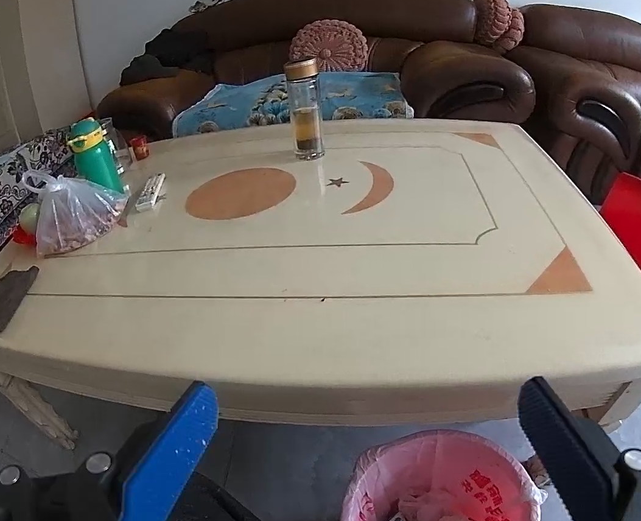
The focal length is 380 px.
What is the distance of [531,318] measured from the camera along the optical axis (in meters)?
0.362

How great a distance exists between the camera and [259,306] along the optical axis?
16.88 inches

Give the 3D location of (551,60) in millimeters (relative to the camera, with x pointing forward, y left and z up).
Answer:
(1246, -975, 908)

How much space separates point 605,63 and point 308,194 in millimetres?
1962

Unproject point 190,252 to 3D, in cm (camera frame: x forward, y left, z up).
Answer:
(53.1, 19.2, 1.3)

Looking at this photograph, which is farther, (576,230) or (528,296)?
(576,230)

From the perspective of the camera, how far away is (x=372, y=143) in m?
0.785

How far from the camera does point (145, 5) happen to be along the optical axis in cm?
180.3

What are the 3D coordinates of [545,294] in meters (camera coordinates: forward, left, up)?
(0.386, -0.265, -0.038)

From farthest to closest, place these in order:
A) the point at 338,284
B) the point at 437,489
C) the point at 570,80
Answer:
the point at 570,80 > the point at 437,489 > the point at 338,284

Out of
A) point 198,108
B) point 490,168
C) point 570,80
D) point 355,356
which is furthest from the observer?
point 198,108

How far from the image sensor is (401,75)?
1397 mm

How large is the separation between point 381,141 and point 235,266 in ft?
1.559

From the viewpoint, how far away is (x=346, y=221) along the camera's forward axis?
1.789 feet

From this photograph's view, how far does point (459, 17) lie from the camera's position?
1485mm

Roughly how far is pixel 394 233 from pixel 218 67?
1.696 m

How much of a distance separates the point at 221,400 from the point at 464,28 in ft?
6.269

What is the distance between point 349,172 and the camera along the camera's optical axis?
0.679 m

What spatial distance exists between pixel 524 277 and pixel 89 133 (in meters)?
0.763

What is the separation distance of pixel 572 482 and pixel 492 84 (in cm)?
137.9

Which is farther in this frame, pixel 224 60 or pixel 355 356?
pixel 224 60

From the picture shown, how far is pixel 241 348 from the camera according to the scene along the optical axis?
0.382 meters

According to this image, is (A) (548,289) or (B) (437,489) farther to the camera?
(B) (437,489)
